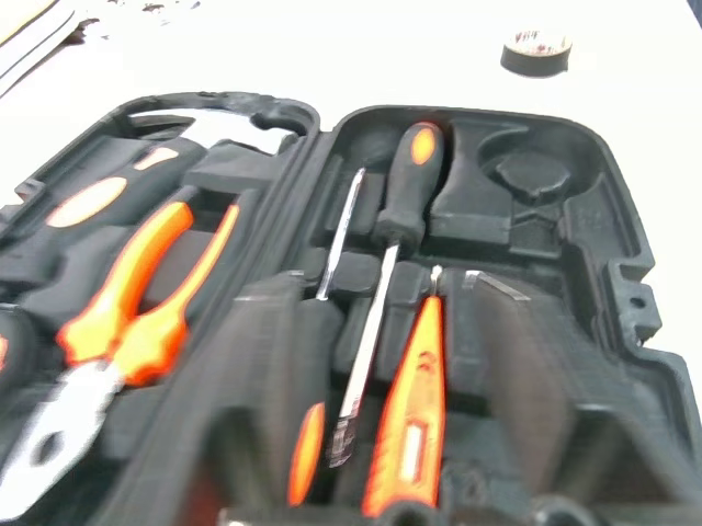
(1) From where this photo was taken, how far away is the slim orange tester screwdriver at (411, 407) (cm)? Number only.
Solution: 13.1
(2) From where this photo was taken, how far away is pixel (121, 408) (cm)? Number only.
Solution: 13.8
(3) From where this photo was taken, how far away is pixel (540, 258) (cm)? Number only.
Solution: 18.5
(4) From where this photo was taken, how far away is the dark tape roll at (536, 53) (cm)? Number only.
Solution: 31.3
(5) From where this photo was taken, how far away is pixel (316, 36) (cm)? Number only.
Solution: 39.3
